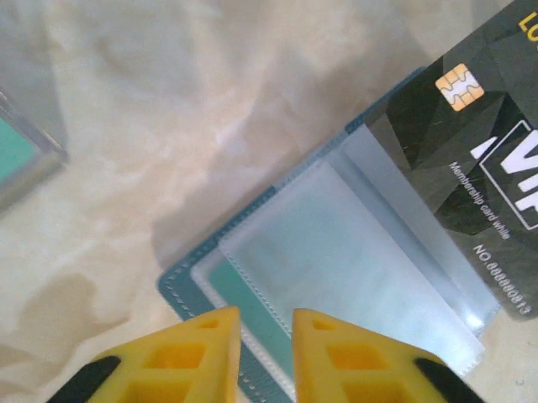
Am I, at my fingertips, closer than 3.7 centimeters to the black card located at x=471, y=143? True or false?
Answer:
false
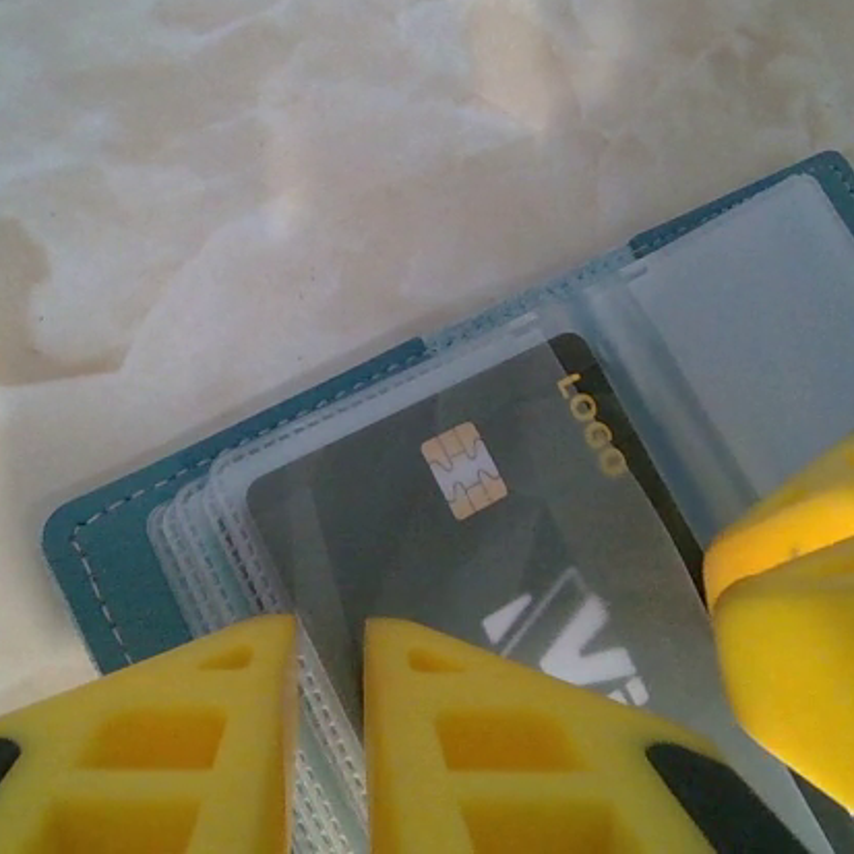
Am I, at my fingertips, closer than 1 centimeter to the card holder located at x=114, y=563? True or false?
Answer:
false
